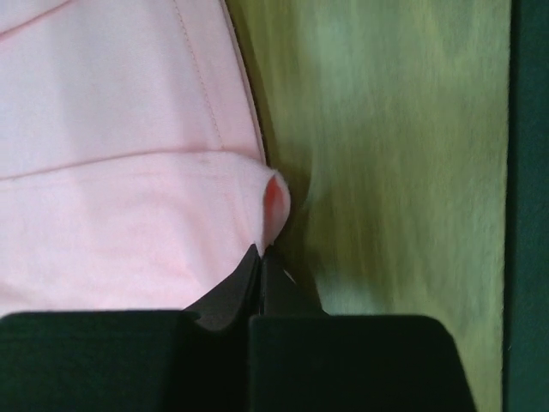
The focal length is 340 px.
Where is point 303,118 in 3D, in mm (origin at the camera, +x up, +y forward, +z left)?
(39, 143, -11)

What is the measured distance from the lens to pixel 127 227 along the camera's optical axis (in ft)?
0.62

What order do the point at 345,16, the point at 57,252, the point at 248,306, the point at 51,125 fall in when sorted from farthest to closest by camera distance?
the point at 57,252, the point at 51,125, the point at 345,16, the point at 248,306

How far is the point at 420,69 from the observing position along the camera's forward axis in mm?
123

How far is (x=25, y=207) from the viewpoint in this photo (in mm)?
226

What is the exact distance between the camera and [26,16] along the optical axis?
188 millimetres

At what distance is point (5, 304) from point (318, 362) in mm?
325

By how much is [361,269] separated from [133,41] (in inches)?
6.06

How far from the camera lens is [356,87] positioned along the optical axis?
13.3 cm

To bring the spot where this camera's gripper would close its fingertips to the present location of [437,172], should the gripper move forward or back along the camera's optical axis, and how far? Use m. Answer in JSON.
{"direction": "back", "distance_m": 0.021}

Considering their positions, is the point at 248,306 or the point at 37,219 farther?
the point at 37,219

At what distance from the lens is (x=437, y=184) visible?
13.0 centimetres

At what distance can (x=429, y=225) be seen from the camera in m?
0.13

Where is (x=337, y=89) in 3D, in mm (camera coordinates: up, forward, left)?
(49, 135, -24)

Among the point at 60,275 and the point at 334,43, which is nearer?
the point at 334,43

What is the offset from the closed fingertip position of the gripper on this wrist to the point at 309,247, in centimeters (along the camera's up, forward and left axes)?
(-0.1, 0.6, -2.1)

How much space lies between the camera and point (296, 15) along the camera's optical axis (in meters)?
0.14

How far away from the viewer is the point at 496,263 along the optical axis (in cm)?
12.8

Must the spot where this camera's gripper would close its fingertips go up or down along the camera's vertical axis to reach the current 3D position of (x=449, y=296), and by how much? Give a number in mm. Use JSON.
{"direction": "down", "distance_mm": 19}

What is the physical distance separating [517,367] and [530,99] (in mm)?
103

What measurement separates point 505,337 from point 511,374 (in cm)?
1.6

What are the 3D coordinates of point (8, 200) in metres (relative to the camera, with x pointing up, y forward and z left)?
(0.007, 0.232, 0.188)

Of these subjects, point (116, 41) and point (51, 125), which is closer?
point (116, 41)

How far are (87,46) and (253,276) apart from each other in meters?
0.16

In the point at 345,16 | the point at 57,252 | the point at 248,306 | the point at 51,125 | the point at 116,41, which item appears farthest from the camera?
the point at 57,252

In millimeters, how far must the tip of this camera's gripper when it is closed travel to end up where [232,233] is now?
21

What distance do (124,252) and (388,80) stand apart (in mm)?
165
